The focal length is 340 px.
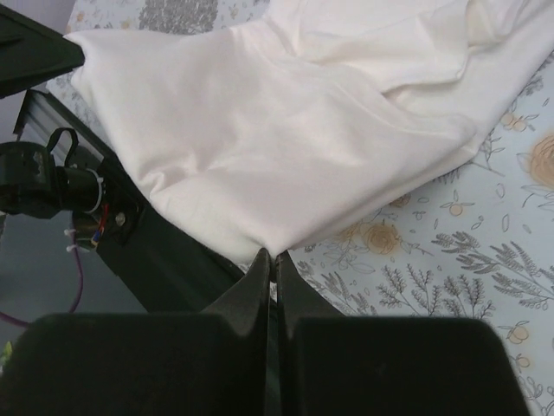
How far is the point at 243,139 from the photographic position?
239 millimetres

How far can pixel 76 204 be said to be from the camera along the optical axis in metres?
0.47

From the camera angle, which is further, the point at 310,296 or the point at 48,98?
the point at 48,98

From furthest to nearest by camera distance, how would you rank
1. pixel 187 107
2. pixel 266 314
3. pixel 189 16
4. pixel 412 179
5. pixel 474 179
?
pixel 189 16 → pixel 474 179 → pixel 187 107 → pixel 412 179 → pixel 266 314

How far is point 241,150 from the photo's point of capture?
0.752 feet

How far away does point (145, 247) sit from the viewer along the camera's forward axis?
457 mm

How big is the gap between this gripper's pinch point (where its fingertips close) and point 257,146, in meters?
0.10

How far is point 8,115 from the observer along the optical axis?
64.0 cm

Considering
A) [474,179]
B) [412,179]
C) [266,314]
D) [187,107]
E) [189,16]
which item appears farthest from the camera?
[189,16]

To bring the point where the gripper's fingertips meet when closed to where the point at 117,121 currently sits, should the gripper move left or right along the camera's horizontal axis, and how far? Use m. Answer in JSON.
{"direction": "left", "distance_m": 0.097}

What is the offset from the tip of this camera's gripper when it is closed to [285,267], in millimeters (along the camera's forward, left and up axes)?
(-32, -4, 0)

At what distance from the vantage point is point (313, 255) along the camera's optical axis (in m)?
0.33

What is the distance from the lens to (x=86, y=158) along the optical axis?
0.53 meters

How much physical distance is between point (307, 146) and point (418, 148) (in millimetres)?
72

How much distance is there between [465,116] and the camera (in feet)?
0.87

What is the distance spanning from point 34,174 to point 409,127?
1.346 ft

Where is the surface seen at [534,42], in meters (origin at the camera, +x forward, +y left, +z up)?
(0.248, -0.190, 0.125)

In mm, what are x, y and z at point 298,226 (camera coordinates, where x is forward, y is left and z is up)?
(154, -9, -7)

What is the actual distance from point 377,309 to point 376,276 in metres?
0.03

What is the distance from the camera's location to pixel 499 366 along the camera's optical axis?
0.102 ft

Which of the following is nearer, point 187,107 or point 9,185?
point 187,107

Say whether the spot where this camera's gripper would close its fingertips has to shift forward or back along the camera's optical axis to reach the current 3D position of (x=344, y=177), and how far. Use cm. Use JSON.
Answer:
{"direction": "forward", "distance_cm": 4.3}

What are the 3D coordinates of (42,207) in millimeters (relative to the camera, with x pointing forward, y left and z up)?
(417, 291, 5)

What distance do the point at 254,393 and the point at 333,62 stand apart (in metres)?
0.30

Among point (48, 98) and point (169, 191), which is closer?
point (169, 191)

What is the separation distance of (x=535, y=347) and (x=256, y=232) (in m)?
0.23

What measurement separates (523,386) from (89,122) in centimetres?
62.6
